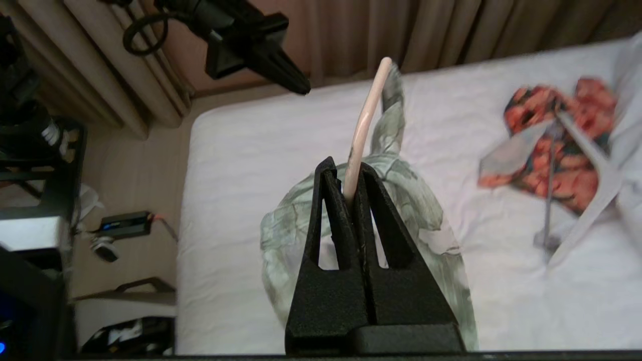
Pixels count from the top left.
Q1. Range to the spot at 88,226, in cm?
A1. Estimated at 147.6 cm.

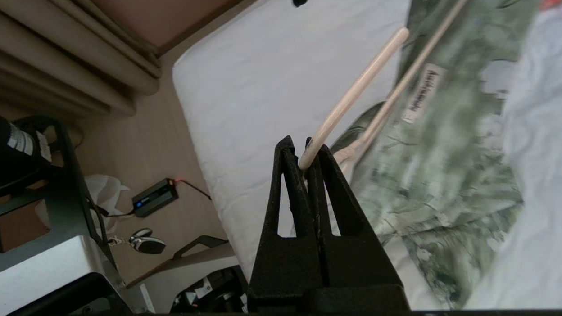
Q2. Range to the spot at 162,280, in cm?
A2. Estimated at 100.8 cm.

